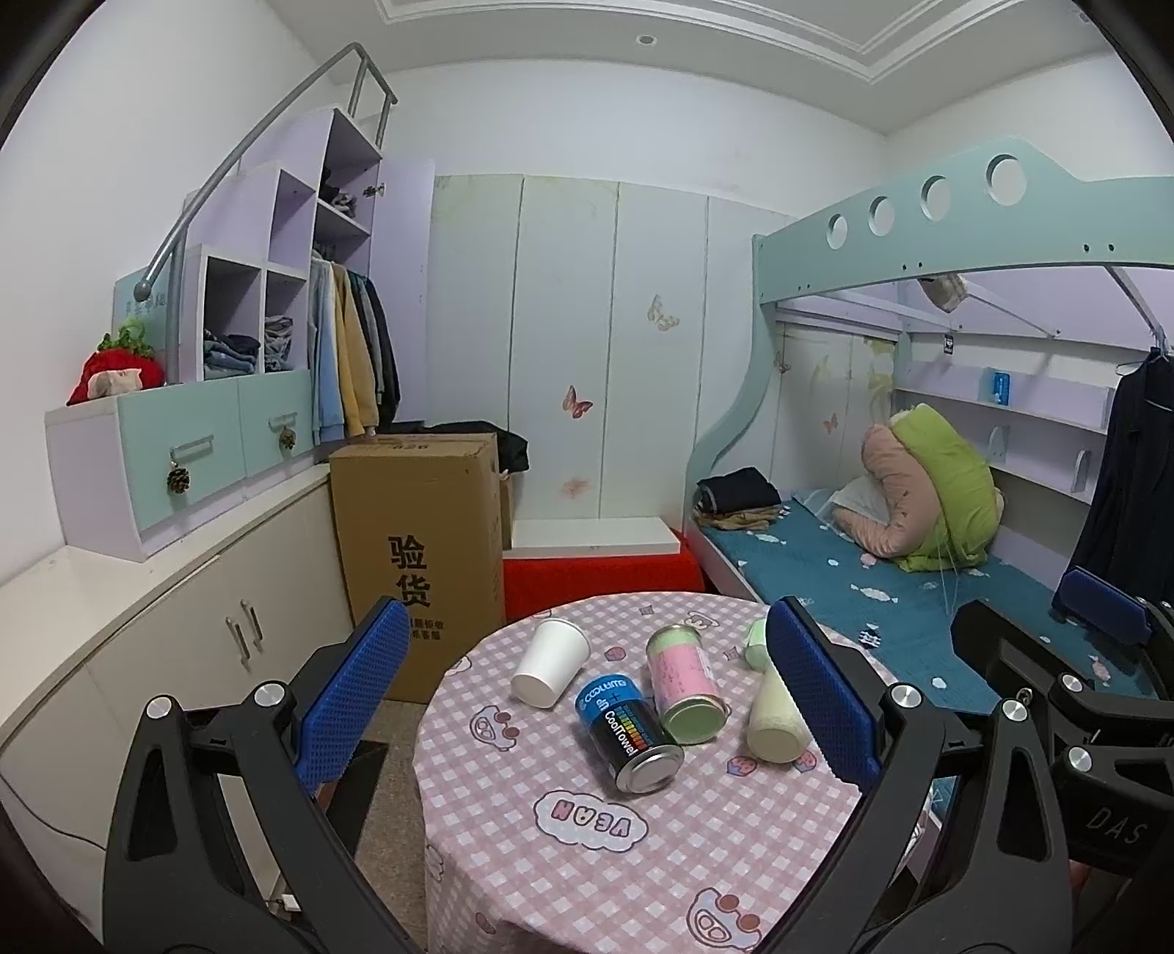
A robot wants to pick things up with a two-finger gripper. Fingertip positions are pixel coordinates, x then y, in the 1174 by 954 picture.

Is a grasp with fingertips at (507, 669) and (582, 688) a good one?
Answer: Yes

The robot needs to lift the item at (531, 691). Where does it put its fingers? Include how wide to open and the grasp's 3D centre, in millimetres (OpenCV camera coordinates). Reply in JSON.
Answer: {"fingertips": [[514, 658], [592, 668]], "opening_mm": 89, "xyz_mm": [-39, 210, 462]}

